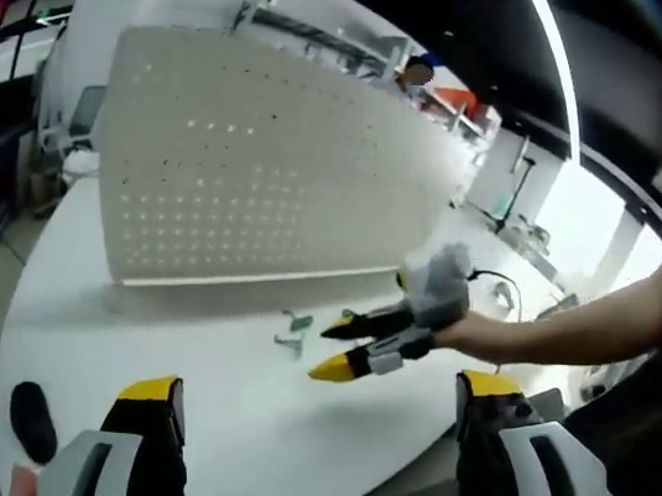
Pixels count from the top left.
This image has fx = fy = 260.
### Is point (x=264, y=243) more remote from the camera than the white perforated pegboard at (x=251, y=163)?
Yes.

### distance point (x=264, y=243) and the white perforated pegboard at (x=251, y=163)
~14.0 centimetres.

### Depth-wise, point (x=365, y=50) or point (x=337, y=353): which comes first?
Point (x=337, y=353).

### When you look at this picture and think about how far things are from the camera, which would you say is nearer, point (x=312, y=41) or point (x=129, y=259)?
Point (x=129, y=259).

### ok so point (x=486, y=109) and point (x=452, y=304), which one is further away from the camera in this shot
Point (x=486, y=109).

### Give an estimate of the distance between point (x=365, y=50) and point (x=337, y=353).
~277.9 centimetres.

